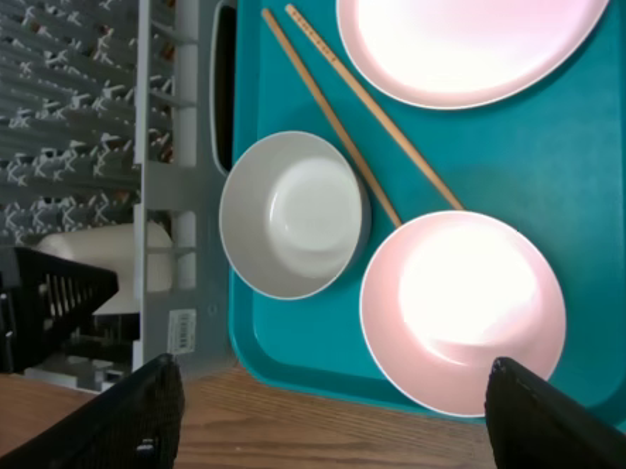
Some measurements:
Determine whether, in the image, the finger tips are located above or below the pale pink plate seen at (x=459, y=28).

Below

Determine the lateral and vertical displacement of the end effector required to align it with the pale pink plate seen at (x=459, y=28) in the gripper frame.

Right: 0.088 metres; up: 0.055 metres

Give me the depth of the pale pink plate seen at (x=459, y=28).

Around 0.322 metres

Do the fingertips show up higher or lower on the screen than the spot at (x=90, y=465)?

Higher

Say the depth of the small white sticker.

Around 0.341 metres

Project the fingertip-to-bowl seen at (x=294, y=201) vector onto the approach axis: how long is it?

Around 0.273 metres

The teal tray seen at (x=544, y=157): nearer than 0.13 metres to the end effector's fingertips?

Nope

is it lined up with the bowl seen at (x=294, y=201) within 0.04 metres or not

Nope

